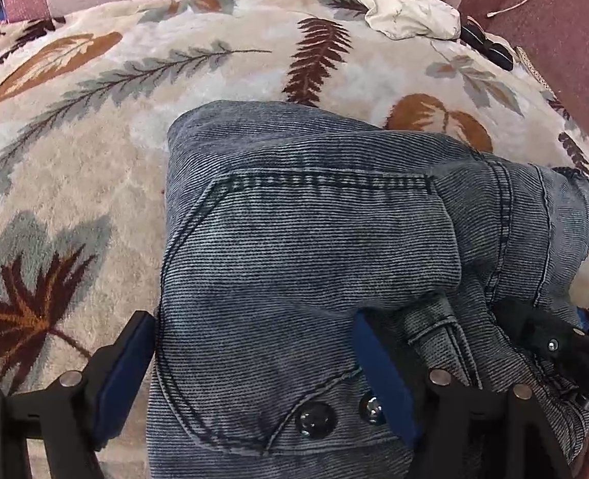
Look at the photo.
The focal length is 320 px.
Input: which one is more distant pixel (x=273, y=161) or the leaf-patterned blanket at (x=22, y=166)
Return JSON.
Output: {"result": "leaf-patterned blanket at (x=22, y=166)"}
Input: Is pixel (x=312, y=30) nearer to the point the photo was taken from than pixel (x=149, y=134)? Return JSON.
Output: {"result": false}
Input: Depth reading at pixel (x=440, y=274) in m? Return JSON.
Output: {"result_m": 0.110}
Input: am i right that pixel (x=182, y=66) is further from camera than pixel (x=358, y=315)
Return JSON.
Output: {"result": true}
Input: Between the leaf-patterned blanket at (x=22, y=166) and pixel (x=182, y=66), what's the distance in m? Return JSON.
Output: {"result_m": 0.157}
Input: Pixel (x=140, y=18) — depth in m? Return JSON.
Output: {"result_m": 0.277}
Input: how far pixel (x=358, y=315) from pixel (x=312, y=30)
(Unit: m) Return JSON.
Output: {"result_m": 0.324}
